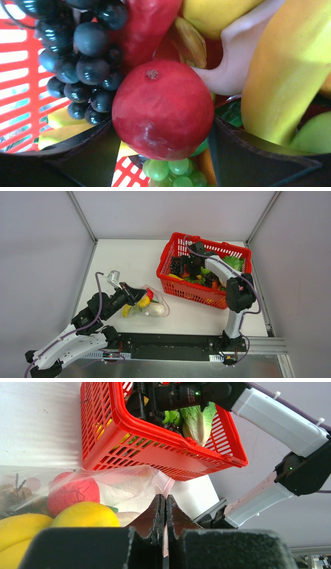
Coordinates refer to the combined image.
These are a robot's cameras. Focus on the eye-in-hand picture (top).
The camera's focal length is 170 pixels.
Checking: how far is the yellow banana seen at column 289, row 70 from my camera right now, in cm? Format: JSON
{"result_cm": 7.7}

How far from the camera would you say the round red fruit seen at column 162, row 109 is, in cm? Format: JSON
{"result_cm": 9.7}

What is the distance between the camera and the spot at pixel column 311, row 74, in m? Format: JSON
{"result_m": 0.073}

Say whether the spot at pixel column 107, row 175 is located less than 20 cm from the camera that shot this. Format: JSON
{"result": true}

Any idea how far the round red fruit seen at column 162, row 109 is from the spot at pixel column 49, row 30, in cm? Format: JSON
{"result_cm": 7.2}

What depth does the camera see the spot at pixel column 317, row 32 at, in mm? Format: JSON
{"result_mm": 65}

